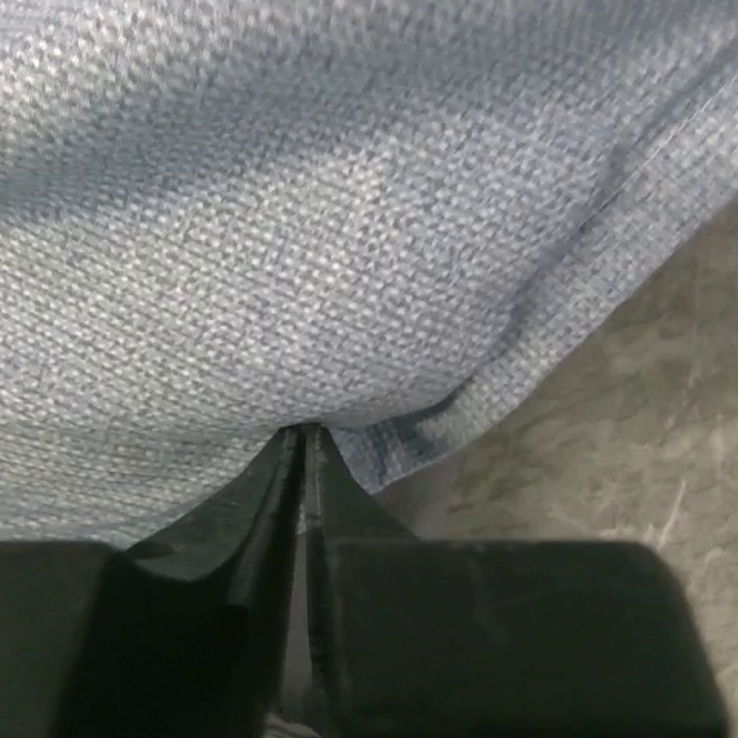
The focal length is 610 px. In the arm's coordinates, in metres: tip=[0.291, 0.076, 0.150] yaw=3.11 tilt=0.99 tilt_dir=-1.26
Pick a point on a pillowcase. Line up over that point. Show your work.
Pillowcase: pixel (205, 200)
Spot straight below the gripper: (457, 414)
Gap right in the image ≈ -0.002 m
Gap up in the image ≈ 0.050 m
Image right, in the arm's axes = (cos(yaw), sin(yaw)) = (cos(3.11), sin(3.11)) = (-1.000, 0.032)
Image up, in the arm's axes = (-sin(yaw), cos(yaw)) = (-0.032, -1.000)
Move = gap right × image right + gap up × image up = -0.002 × (-1.000, 0.032) + 0.050 × (-0.032, -1.000) = (0.000, -0.050) m
Target = tip + move = (0.291, 0.076) + (0.000, -0.050) = (0.291, 0.026) m
Length of the move = √(0.000² + (-0.050)²) = 0.050 m
Already lined up (within 0.02 m)? 0.050 ≥ 0.02, so no
